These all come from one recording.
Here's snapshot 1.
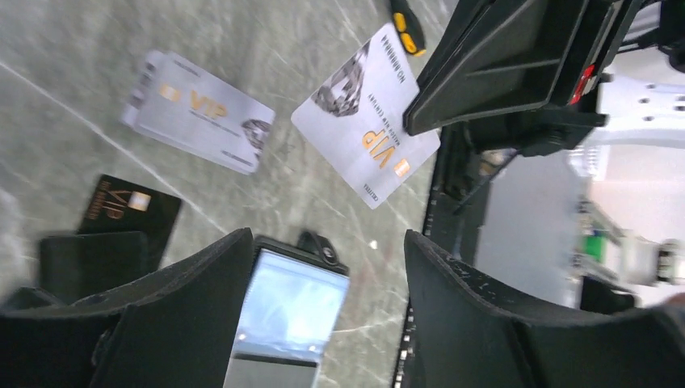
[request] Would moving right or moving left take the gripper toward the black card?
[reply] Left
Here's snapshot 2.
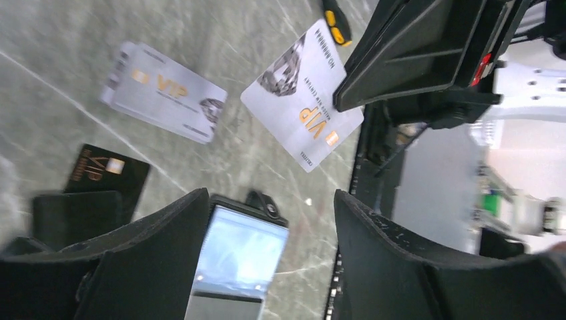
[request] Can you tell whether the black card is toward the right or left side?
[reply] Left
